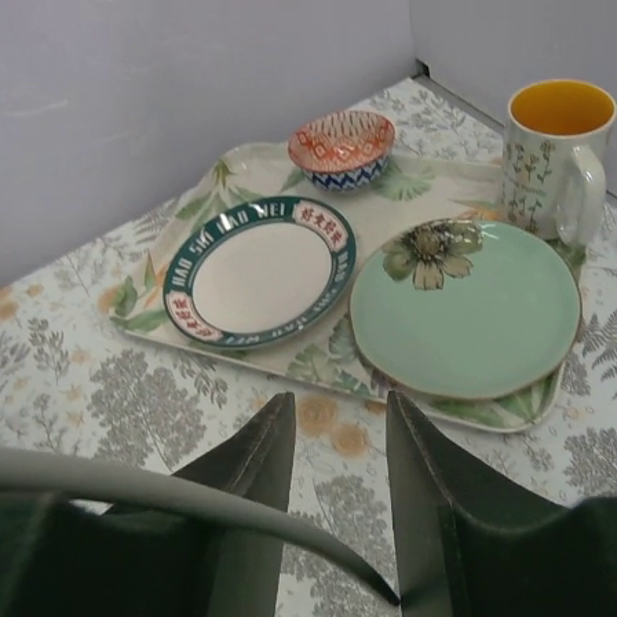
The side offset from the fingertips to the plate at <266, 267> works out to 8.1 centimetres left.
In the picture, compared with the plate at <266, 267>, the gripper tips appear lower.
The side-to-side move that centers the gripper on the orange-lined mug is 18.1 centimetres right.
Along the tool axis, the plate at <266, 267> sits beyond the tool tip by 33.2 centimetres.
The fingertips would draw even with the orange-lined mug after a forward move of 31.9 centimetres.
